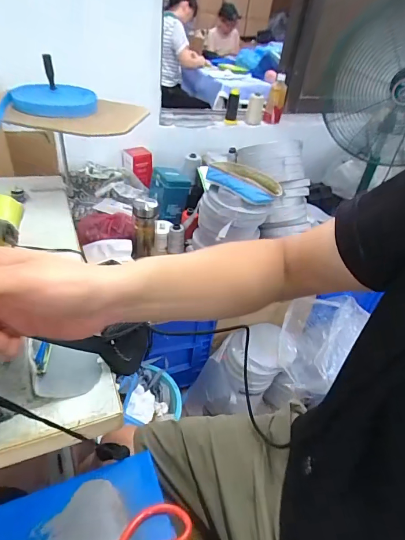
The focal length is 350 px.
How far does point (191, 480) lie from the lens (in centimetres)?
55.6

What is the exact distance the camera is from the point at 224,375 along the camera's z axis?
1.144 metres

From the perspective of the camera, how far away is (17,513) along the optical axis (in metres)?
0.424

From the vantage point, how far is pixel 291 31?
138.7 cm

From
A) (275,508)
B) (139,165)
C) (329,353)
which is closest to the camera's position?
(275,508)

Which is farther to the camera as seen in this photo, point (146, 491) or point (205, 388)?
point (205, 388)

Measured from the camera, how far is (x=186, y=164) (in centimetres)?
130.3

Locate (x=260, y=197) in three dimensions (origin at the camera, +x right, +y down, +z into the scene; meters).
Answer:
(0.158, -0.199, 0.953)

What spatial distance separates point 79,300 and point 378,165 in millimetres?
1346

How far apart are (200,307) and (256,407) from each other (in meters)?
1.028

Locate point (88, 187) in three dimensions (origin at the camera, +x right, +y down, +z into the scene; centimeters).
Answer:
(-40.9, -29.7, 125.0)

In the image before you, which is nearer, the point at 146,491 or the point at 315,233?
the point at 315,233

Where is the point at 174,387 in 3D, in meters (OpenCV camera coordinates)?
(-0.086, 0.362, 1.068)

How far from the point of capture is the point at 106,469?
47.3cm

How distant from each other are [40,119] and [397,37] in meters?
1.010

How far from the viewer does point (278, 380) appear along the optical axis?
4.013 feet

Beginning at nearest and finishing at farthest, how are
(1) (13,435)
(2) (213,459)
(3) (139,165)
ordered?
1. (1) (13,435)
2. (2) (213,459)
3. (3) (139,165)

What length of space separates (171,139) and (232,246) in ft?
3.823

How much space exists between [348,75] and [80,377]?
1165mm

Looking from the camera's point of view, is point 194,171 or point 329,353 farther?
point 194,171

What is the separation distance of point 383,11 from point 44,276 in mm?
1333

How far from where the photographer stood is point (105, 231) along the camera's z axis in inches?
43.35

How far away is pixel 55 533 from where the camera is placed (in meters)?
0.416
